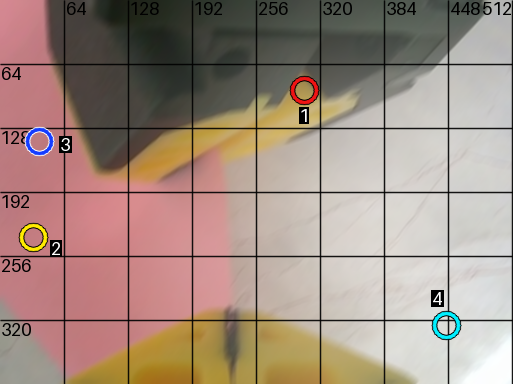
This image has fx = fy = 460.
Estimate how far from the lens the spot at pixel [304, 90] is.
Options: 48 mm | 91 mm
91 mm
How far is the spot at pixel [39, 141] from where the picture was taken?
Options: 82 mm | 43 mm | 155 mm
155 mm
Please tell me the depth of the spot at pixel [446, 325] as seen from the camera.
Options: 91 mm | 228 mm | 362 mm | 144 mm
144 mm
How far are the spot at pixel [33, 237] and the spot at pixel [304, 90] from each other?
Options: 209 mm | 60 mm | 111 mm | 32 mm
111 mm
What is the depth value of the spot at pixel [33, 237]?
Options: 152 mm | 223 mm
152 mm
